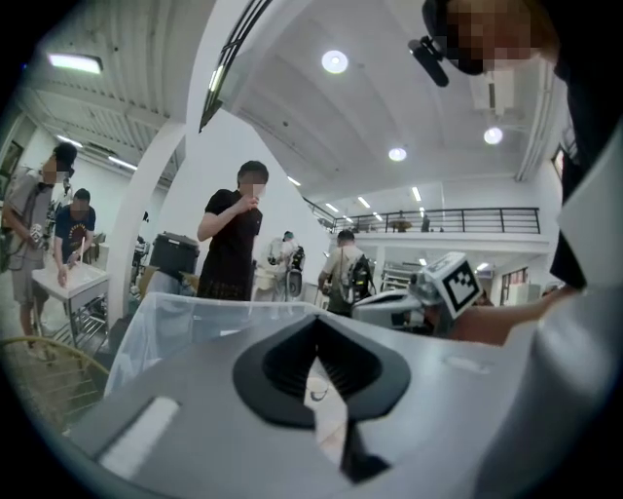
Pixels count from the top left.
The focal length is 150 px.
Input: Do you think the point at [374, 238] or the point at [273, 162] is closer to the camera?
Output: the point at [273, 162]
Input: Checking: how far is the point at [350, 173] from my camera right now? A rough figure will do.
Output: 614 centimeters
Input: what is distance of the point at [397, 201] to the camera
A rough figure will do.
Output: 648 centimeters
